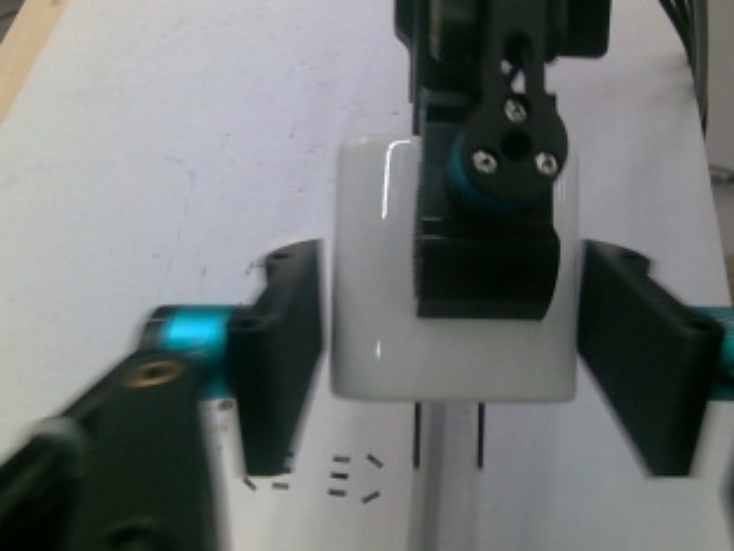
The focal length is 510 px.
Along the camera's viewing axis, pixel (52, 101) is 0.42 m out.
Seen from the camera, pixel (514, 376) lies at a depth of 0.09 m.
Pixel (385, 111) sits 0.32 m from the camera.
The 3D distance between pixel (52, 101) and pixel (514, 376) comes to 0.46 m.
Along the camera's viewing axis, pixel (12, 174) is 0.39 m out.
